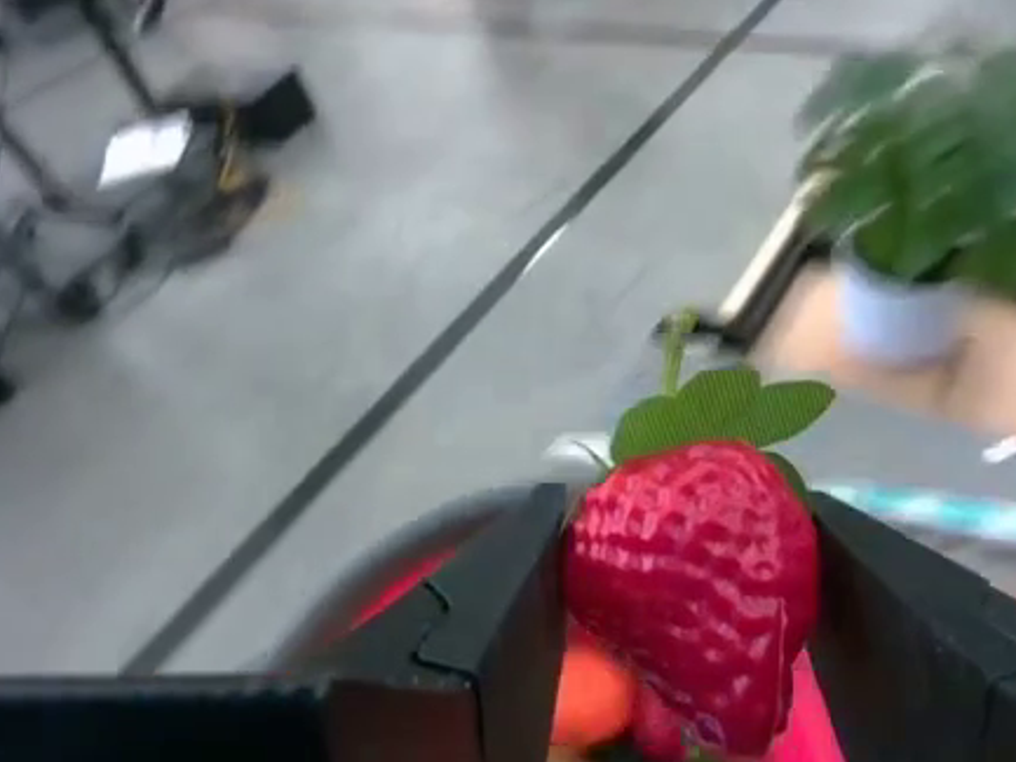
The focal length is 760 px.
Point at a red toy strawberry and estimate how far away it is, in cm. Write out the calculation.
Pixel: (691, 545)
Edges: (610, 474), (792, 660)
Size in the image = √((792 - 610)² + (660 - 474)²) = 260 px
Physical size ≈ 2.9 cm
Distance from the camera = focal length × physical size / size in the image = 760 × 2.9 / 260 = 8.5 cm
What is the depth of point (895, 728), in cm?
7.4
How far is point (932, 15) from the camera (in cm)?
277.1
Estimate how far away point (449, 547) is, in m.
0.278
